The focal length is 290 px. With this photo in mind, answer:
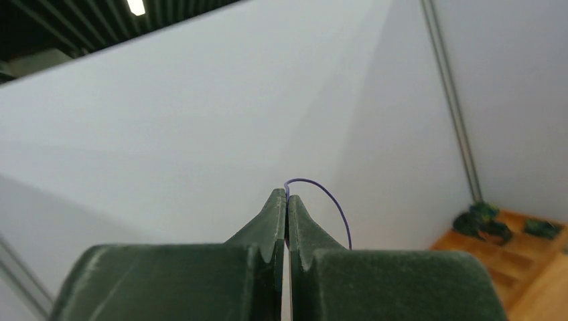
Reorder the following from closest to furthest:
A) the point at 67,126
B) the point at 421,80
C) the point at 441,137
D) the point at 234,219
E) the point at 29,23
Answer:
the point at 67,126 < the point at 234,219 < the point at 421,80 < the point at 441,137 < the point at 29,23

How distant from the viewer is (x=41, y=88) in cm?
55.2

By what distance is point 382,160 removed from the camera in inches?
34.72

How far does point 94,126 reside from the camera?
1.948ft

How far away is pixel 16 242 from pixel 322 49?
0.804 metres

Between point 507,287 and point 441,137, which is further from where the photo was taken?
point 441,137

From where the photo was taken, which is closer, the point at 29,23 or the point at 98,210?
the point at 98,210

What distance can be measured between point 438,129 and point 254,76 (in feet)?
2.079

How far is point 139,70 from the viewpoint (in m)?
0.611

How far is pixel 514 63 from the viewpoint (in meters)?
0.754

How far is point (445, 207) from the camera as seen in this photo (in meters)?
1.003

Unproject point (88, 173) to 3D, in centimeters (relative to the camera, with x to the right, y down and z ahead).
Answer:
(-42.2, 2.1, 60.0)

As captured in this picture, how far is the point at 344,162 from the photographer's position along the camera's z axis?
2.736 feet

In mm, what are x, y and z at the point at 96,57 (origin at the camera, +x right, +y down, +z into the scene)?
(-389, -214, 578)

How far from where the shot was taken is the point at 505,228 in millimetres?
867

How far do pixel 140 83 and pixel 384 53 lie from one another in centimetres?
65.0

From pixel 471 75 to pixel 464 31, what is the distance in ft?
0.431
